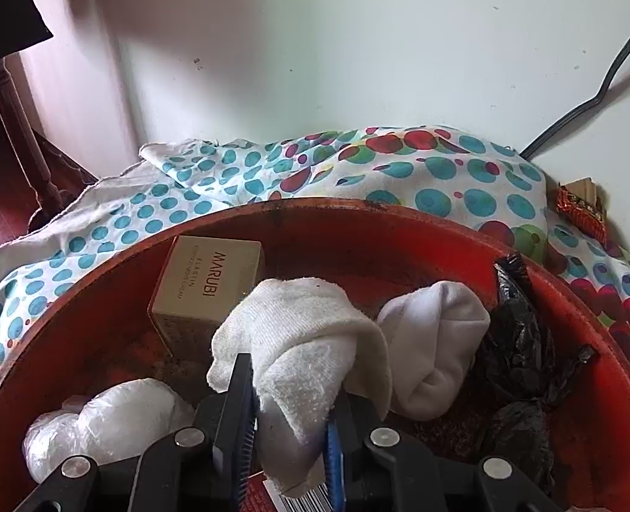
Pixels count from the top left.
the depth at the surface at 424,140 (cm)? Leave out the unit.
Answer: 28.6
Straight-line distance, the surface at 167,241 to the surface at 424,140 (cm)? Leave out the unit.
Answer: 21.4
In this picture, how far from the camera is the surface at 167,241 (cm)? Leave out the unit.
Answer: 17.9
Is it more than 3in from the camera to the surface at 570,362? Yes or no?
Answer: yes
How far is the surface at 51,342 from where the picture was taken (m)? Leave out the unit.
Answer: 0.143
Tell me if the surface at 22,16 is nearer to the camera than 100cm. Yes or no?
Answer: yes
